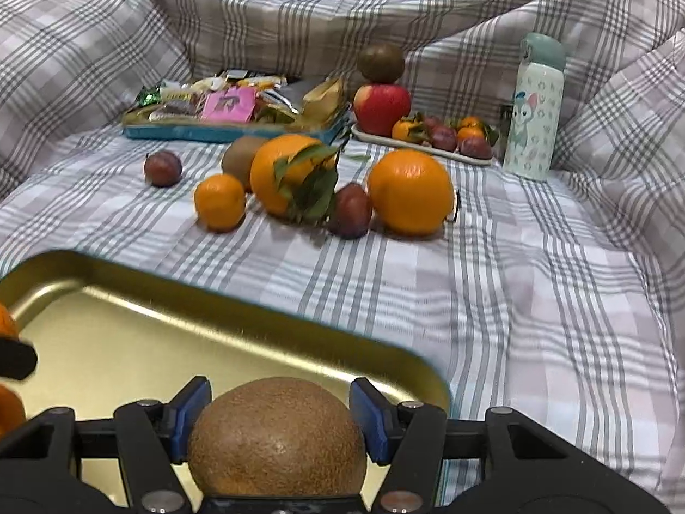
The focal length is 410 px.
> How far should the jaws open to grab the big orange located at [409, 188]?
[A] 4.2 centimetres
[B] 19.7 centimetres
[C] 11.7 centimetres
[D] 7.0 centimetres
D
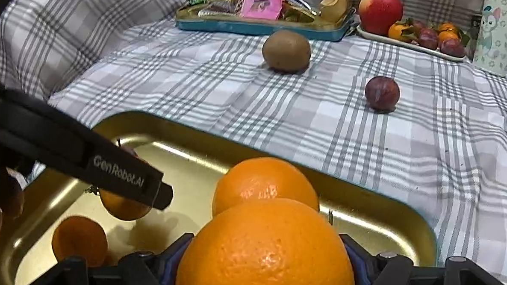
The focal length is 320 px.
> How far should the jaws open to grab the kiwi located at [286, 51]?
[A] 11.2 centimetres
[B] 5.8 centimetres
B
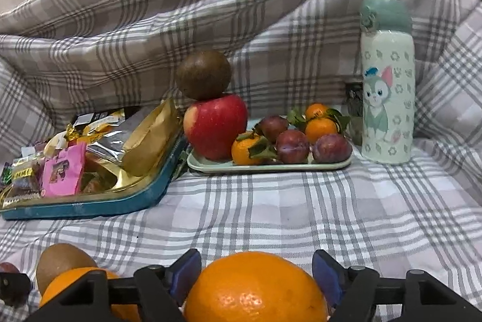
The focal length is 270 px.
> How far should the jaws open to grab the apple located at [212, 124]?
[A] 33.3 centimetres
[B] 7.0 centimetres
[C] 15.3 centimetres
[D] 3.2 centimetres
B
